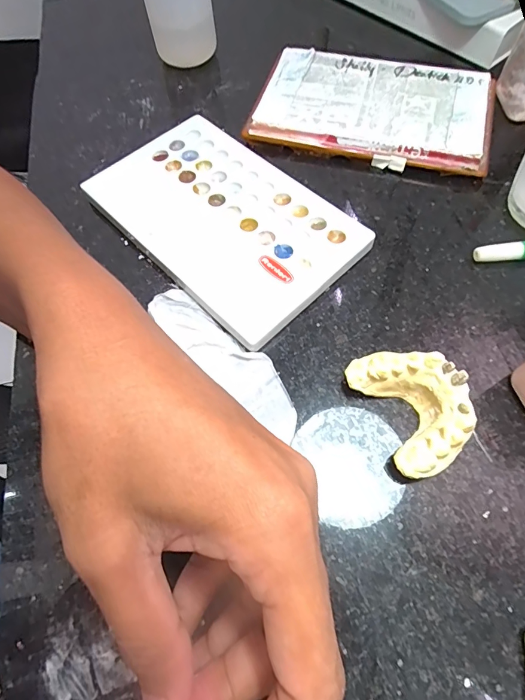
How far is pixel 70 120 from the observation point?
11.30 inches

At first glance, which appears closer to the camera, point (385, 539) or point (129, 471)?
point (129, 471)

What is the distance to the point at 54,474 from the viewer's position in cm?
11.1

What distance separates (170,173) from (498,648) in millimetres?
277

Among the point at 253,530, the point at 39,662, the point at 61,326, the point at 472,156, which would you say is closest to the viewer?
the point at 253,530

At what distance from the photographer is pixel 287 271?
0.668ft

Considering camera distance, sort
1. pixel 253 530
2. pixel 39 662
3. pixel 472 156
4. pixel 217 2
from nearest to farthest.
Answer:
1. pixel 253 530
2. pixel 39 662
3. pixel 472 156
4. pixel 217 2

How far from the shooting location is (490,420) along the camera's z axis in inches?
6.99

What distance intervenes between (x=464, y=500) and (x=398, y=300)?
0.10 metres

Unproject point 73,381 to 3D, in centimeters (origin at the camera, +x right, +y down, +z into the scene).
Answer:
(-5.6, 0.9, 11.6)

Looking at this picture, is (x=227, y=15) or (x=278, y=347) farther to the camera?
(x=227, y=15)

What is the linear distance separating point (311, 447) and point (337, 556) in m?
0.04

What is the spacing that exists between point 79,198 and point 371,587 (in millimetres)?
263

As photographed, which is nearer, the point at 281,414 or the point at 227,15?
the point at 281,414

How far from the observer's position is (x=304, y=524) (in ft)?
0.35

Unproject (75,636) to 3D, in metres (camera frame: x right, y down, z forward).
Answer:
(-0.071, 0.108, 0.149)

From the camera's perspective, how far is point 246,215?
22.3 cm

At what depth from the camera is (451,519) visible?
160 mm

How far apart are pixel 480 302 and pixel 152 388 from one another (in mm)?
173

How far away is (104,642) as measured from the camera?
14.8 centimetres

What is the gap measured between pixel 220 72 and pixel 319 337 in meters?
0.24

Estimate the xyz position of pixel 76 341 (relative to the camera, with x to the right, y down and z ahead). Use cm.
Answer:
(-5.8, -0.3, 12.1)

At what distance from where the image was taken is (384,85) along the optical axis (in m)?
0.26
